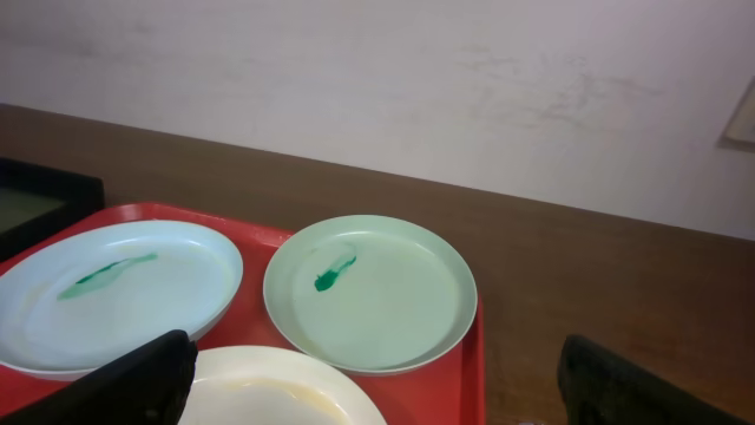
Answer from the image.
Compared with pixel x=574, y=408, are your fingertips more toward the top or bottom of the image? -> Top.
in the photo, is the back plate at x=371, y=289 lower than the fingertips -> No.
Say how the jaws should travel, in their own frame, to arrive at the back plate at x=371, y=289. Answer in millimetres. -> 4 mm left / 144 mm down / 223 mm forward.
